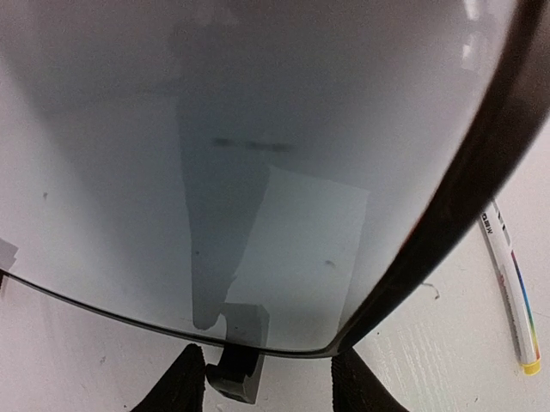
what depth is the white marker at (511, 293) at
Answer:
approximately 0.108 m
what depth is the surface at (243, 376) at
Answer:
approximately 0.091 m
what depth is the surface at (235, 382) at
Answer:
approximately 0.089 m
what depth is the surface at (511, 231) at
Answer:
approximately 0.118 m
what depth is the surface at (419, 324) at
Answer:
approximately 0.110 m
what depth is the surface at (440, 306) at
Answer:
approximately 0.112 m
